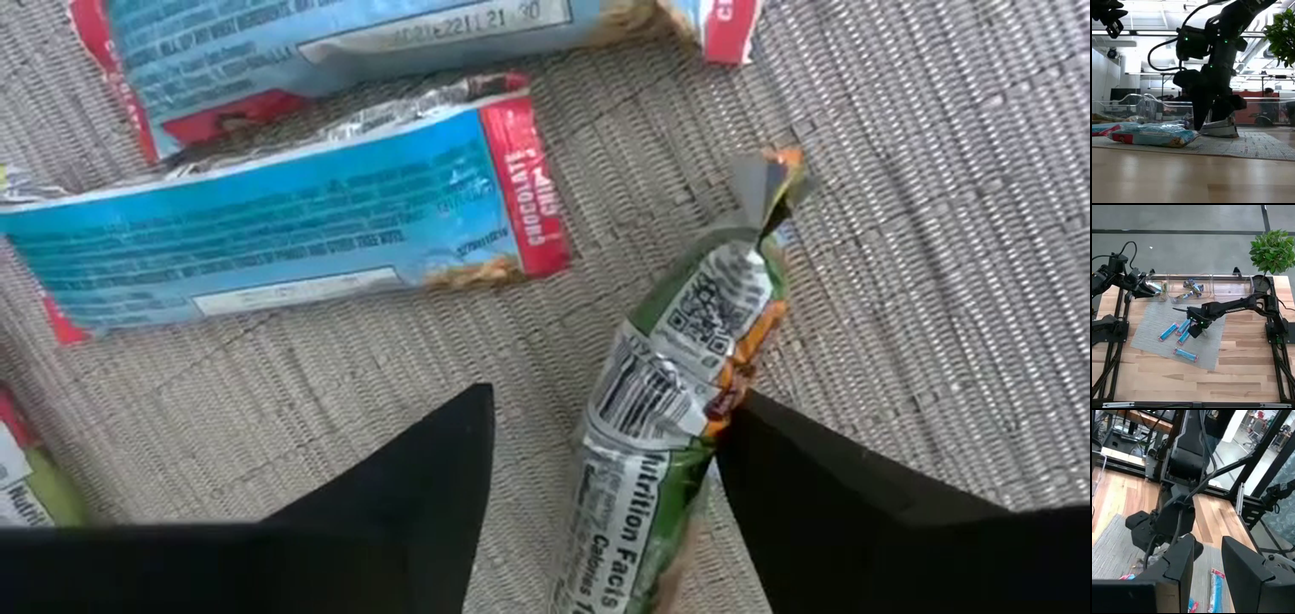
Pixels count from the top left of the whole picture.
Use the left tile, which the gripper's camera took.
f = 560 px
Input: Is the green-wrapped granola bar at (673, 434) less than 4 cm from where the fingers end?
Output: yes
